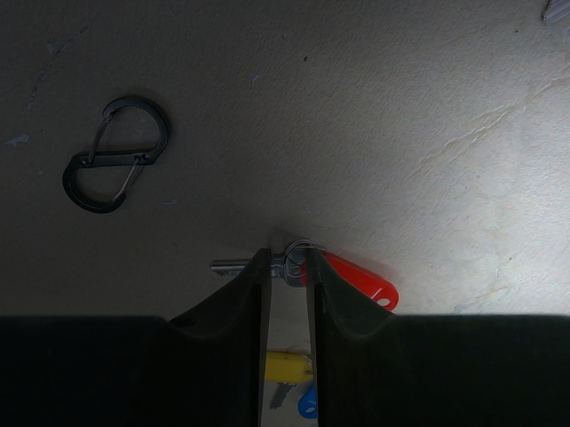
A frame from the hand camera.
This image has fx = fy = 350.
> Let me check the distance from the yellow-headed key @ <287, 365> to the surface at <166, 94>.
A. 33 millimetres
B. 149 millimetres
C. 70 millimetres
B. 149 millimetres
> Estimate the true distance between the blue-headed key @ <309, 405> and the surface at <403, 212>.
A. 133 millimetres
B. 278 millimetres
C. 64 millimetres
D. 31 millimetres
A. 133 millimetres
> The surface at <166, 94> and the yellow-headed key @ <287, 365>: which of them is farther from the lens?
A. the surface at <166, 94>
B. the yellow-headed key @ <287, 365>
B. the yellow-headed key @ <287, 365>
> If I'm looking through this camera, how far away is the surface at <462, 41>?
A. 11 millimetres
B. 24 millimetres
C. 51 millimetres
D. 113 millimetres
D. 113 millimetres
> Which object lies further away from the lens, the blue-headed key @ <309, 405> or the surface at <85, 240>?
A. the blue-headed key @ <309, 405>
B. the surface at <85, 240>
A. the blue-headed key @ <309, 405>
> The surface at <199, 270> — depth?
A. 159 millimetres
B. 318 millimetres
A. 159 millimetres
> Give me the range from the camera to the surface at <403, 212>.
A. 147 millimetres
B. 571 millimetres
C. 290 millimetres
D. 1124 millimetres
A. 147 millimetres
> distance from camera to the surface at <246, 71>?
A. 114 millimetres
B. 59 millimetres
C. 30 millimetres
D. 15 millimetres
A. 114 millimetres
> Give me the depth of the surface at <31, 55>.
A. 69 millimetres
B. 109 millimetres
B. 109 millimetres
